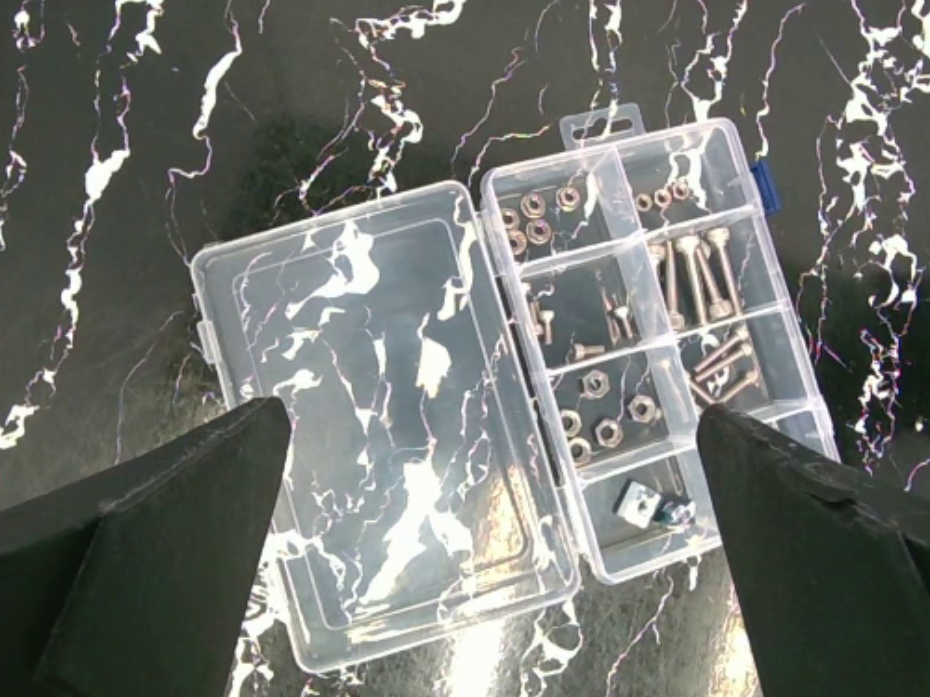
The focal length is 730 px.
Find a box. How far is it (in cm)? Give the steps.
Pixel: (445, 500)
Endpoints: (449, 183), (577, 585)
Span in pixels = √((577 - 449)² + (585 - 183)²) = 422 px
True span ≈ 21.1 cm
Distance = focal length × true span / span in pixels = 730 × 21.1 / 422 = 36.5 cm
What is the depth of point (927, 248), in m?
0.42
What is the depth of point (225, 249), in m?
0.35
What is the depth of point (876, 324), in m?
0.41
